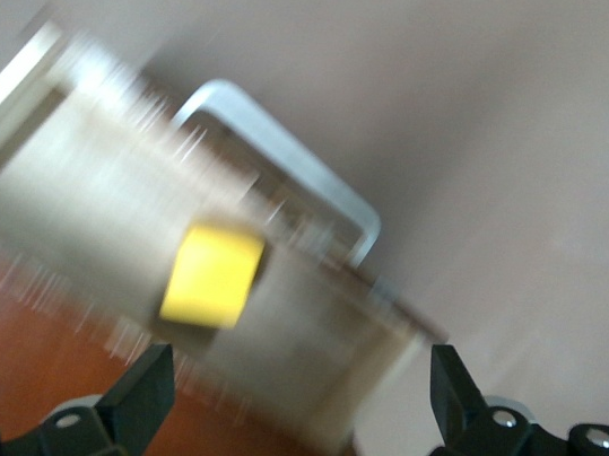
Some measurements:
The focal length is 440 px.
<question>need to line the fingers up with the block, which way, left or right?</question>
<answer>left</answer>
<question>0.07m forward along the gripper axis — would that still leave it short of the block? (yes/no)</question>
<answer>Yes.</answer>
